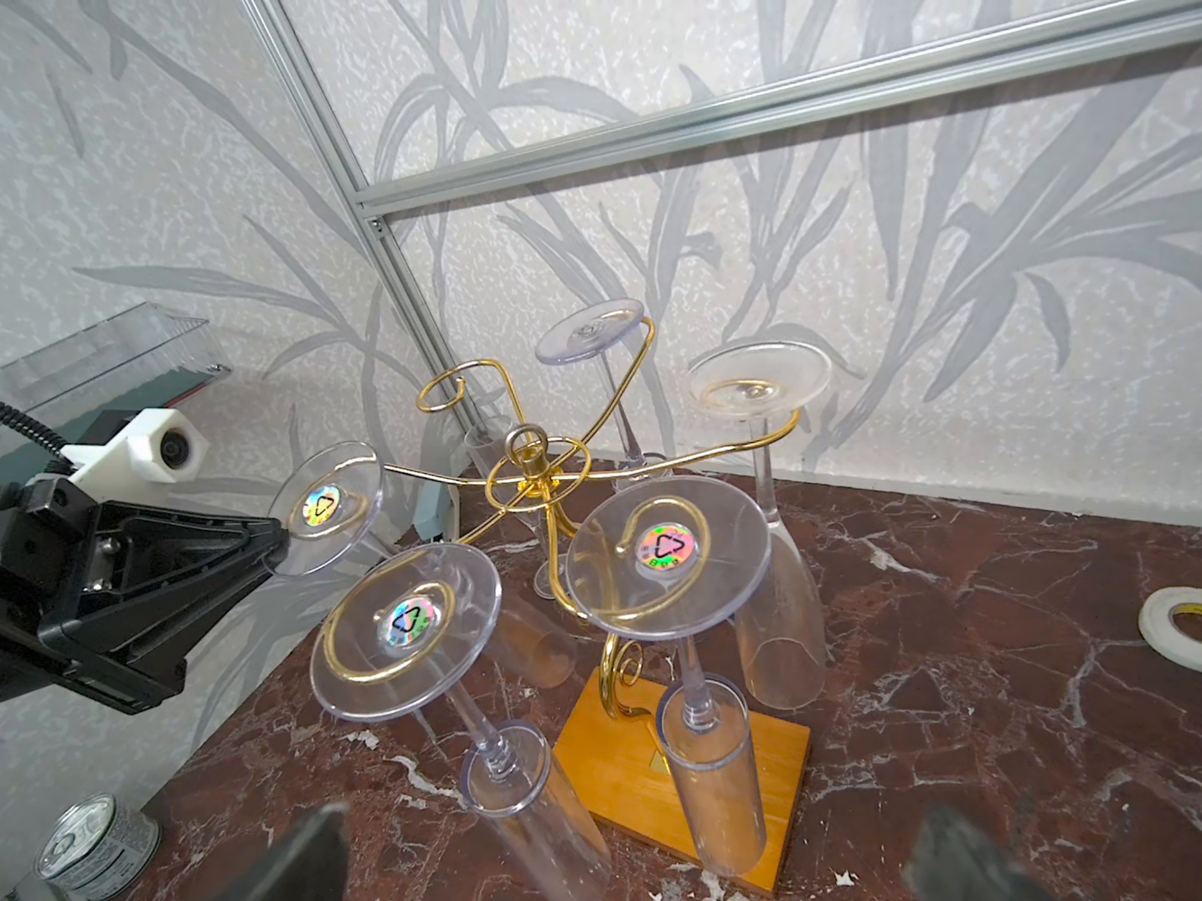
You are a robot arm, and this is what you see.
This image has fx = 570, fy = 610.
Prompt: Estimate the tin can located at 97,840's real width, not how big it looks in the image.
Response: about 0.095 m

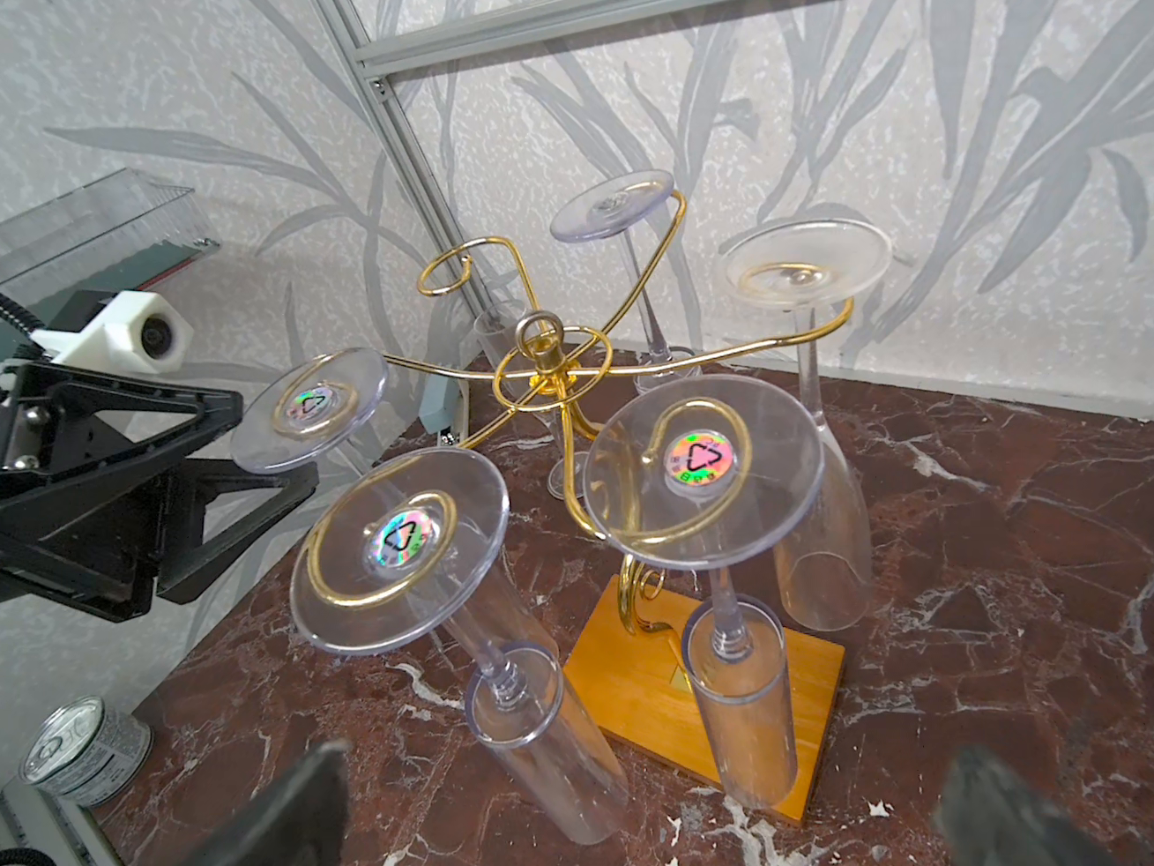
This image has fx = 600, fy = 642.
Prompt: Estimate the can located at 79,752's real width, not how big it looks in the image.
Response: about 0.095 m

